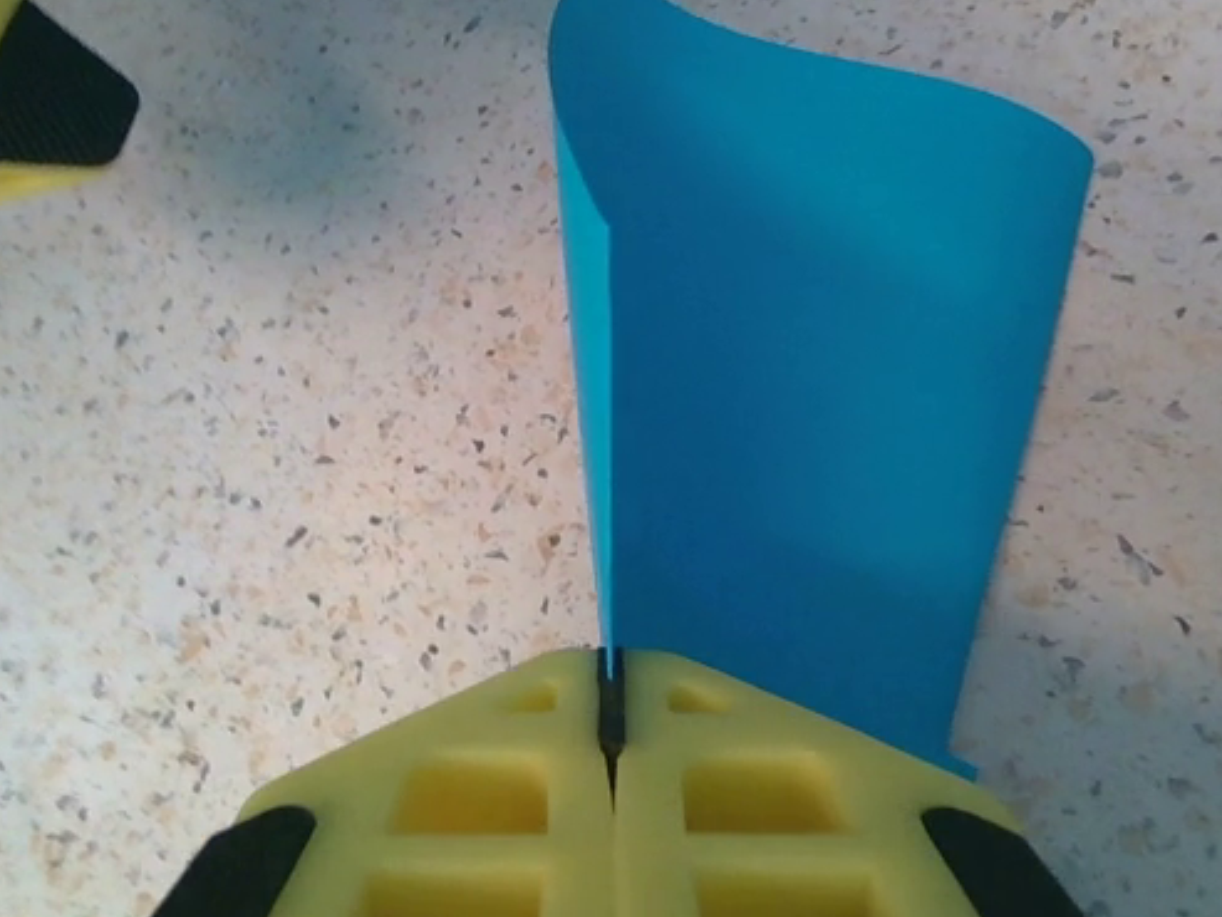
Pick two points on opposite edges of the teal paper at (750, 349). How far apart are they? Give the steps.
True size ≈ 7.6 cm
Edges: (572, 311), (1035, 410)
Size in pixels = √((1035 − 572)² + (410 − 311)²) = 473 px
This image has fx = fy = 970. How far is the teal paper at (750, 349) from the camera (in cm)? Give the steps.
Distance from the camera = focal length × true size / size in pixels = 970 × 7.6 / 473 = 15.6 cm
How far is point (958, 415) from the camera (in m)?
0.141
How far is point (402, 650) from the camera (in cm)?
15.1
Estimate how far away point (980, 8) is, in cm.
18.1
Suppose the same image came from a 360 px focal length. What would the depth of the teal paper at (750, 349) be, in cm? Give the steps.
Distance from the camera = focal length × true size / size in pixels = 360 × 7.6 / 473 = 5.8 cm
